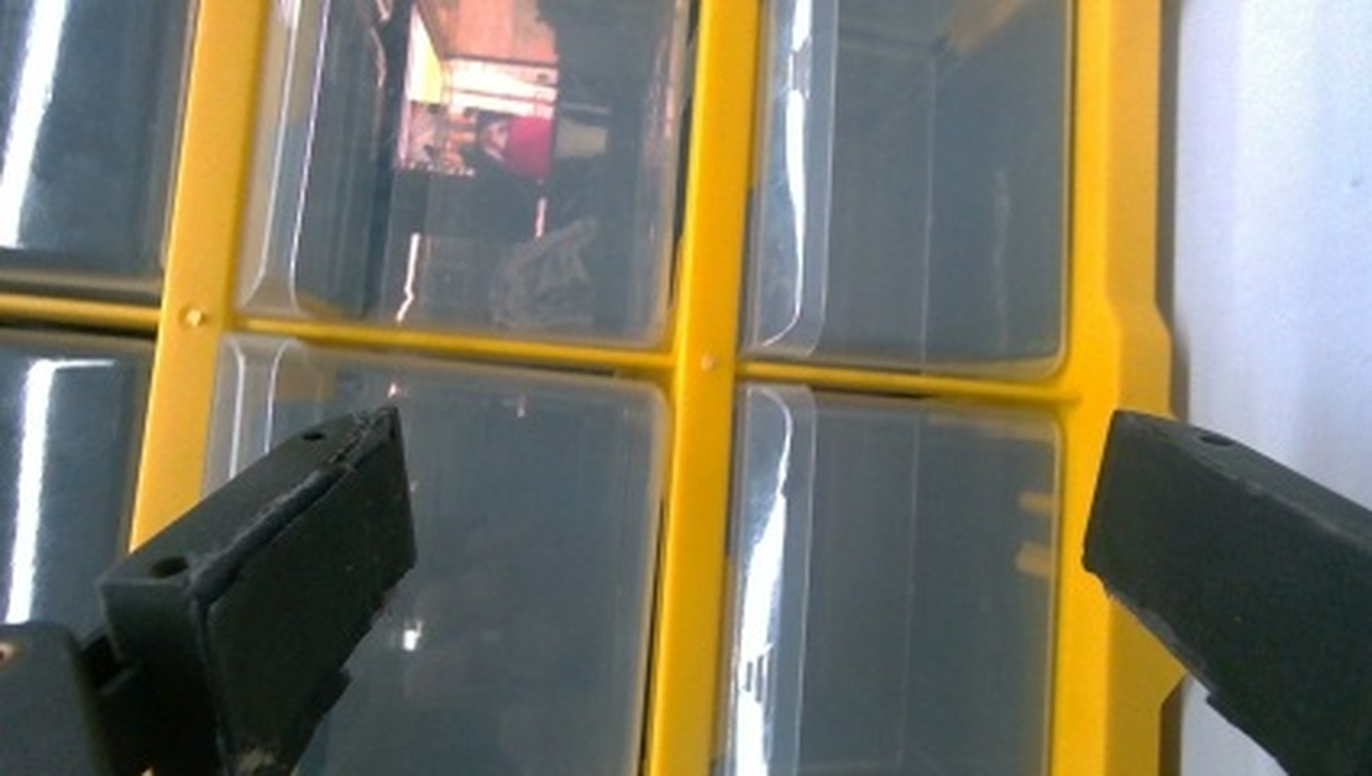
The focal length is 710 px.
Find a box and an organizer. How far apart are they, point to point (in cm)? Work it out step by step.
Box: at (894, 544), depth ≈ 15.5 cm
Organizer: at (464, 179), depth ≈ 14.6 cm
Gap in the image plane ≈ 12.1 cm
Depth gap = 15.5 - 14.6 = 0.9 cm
Straight-line distance = sqrt(gap in the image plane^2 + depth gap^2) = sqrt(12.1^2 + 0.9^2) = 12.1 cm
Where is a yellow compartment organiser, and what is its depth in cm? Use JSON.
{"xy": [1117, 674], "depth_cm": 15.3}
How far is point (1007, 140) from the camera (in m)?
0.170
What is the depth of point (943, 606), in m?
0.158
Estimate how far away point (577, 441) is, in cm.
14.3
